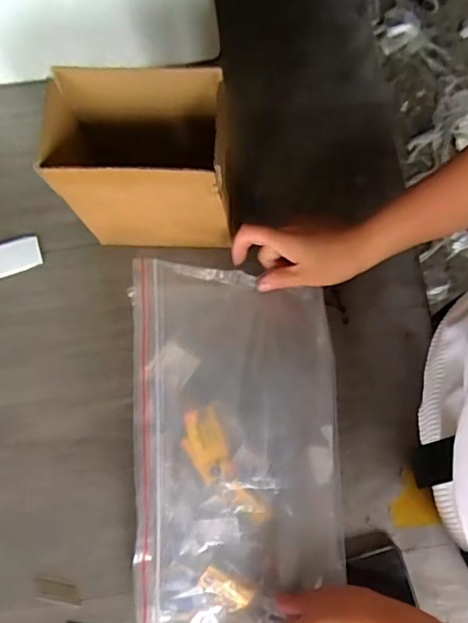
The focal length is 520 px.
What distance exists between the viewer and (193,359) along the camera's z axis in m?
0.539

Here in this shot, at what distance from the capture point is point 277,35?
2.135 ft

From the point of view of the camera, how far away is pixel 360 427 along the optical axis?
1.747 feet

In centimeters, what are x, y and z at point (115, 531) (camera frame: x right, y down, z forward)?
(-11.5, 22.4, 50.6)

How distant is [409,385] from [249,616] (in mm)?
279

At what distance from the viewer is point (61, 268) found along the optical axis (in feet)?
1.944

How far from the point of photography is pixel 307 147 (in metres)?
0.569

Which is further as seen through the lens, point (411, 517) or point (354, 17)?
point (354, 17)

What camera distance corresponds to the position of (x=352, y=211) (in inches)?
24.36

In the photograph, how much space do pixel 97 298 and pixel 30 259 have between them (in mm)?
87

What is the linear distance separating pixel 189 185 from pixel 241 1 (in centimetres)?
31.1

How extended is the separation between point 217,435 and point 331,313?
6.95 inches

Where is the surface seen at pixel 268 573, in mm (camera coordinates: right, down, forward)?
(34, 251, 459)

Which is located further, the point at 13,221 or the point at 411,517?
the point at 13,221

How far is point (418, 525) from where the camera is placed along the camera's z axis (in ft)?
1.556

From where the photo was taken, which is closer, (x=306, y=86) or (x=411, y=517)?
(x=411, y=517)

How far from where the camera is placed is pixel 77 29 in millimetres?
583

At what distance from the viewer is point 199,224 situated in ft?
1.761

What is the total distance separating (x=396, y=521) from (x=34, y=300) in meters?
0.439

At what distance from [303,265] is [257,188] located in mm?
149

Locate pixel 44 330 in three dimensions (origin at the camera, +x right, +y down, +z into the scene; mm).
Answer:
(-195, 29, 573)
